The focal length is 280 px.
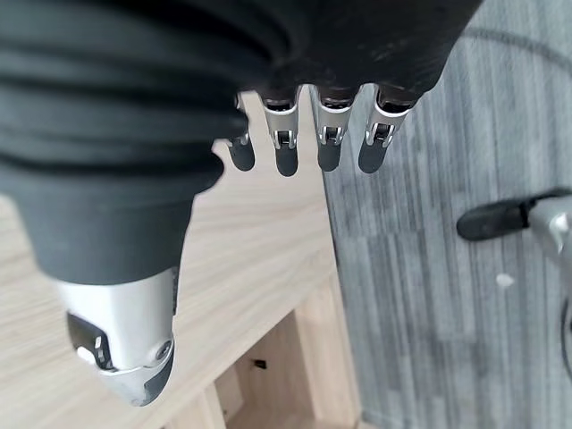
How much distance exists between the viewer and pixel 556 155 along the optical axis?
0.477 m

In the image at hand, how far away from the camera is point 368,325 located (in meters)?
0.702

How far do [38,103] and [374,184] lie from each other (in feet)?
2.119

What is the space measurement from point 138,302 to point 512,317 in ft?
2.408

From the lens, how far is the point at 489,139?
0.516 m

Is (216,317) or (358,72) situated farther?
(216,317)

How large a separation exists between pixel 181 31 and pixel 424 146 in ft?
2.059

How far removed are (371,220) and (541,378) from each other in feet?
1.519

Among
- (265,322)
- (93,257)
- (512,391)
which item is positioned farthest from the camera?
(512,391)

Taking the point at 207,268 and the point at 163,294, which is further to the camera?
the point at 207,268

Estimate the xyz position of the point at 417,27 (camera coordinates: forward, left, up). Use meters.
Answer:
(0.062, -0.032, 0.045)

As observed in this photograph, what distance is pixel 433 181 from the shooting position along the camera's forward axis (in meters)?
0.572

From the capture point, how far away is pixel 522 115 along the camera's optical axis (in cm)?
48.7

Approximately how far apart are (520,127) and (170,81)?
0.657 metres

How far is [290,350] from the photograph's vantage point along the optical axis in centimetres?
74.2

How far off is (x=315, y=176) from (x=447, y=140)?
0.262m

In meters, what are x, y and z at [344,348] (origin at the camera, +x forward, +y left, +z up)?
(0.695, -0.180, -0.297)

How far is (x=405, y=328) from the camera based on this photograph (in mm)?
664

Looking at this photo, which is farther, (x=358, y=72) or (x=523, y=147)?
(x=523, y=147)

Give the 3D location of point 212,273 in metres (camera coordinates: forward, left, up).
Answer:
(0.312, 0.067, -0.050)

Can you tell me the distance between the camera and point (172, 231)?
0.208 ft

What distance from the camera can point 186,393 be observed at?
268mm

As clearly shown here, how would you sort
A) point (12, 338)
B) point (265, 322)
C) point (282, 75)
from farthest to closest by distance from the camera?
point (265, 322) → point (12, 338) → point (282, 75)
